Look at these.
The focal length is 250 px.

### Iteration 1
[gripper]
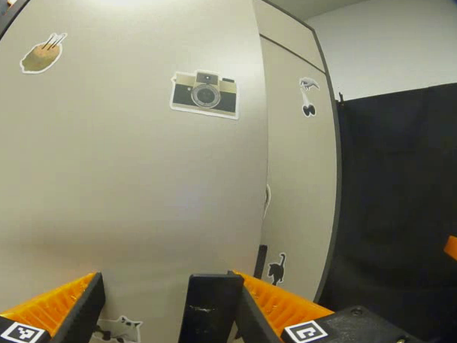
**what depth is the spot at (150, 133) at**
About 15.6 cm

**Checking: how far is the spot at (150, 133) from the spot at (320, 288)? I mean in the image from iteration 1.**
About 38.6 cm

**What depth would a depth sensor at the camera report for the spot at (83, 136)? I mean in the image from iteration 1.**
About 13.8 cm


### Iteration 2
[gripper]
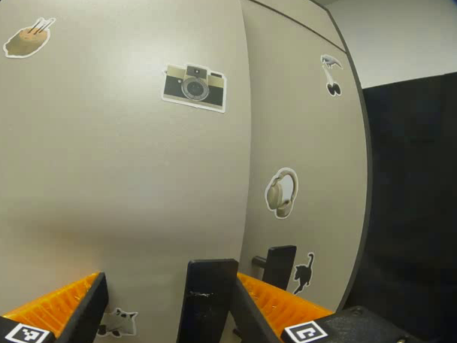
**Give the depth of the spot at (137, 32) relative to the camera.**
About 13.9 cm

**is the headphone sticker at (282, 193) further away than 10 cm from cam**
Yes

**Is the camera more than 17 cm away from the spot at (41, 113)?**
No

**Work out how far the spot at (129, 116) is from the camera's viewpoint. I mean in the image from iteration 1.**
About 15.2 cm

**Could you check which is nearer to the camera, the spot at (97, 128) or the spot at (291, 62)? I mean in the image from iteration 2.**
The spot at (97, 128)


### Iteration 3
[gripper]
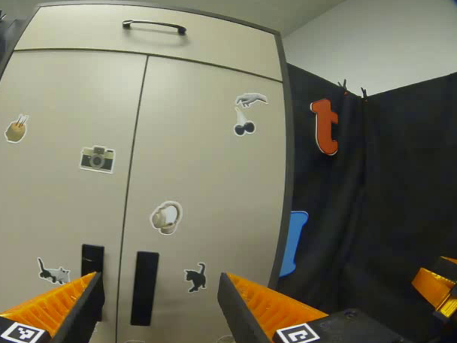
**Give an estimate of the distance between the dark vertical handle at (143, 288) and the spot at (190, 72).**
About 38.2 cm

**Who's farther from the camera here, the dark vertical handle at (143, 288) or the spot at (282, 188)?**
The spot at (282, 188)

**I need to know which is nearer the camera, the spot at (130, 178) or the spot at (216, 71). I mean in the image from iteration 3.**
The spot at (130, 178)

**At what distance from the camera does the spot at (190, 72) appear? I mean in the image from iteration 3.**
About 35.1 cm

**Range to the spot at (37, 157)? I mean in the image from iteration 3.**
About 25.3 cm

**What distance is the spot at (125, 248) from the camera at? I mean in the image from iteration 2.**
About 12.5 cm

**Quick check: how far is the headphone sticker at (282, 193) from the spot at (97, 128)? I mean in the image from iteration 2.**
About 17.5 cm

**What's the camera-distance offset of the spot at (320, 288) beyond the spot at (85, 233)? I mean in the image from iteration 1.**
About 21.9 cm

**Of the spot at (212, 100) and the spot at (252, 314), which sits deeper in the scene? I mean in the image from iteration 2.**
The spot at (212, 100)

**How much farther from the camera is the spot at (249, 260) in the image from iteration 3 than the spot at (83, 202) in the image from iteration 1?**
22.8 cm

